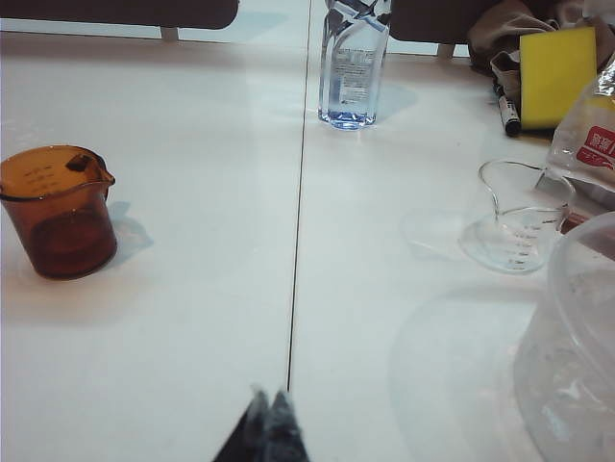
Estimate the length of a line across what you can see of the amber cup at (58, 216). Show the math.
Physical size ≈ 8.2 cm
Edge pixels: (56, 145), (60, 279)
Size in the image = √((60 - 56)² + (279 - 145)²) = 134 px
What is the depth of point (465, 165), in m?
0.403
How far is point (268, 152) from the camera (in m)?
0.402
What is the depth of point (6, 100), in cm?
45.7
